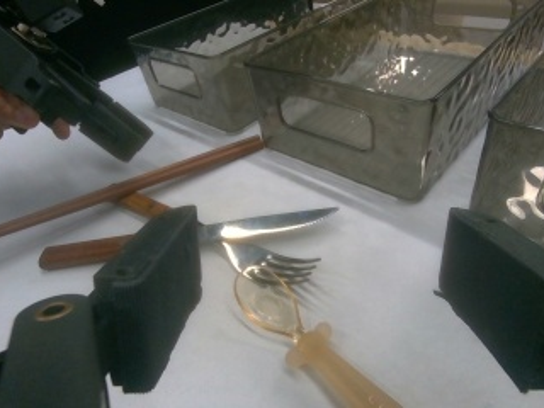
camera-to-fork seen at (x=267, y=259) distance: 0.232m
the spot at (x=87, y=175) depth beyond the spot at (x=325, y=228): 0.099m
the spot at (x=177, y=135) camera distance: 0.379m
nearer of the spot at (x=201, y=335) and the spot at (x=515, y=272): The spot at (x=515, y=272)
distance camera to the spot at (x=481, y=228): 0.079m
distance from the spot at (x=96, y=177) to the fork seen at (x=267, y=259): 0.201m
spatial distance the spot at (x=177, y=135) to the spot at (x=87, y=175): 0.092m
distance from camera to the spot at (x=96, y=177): 0.342m
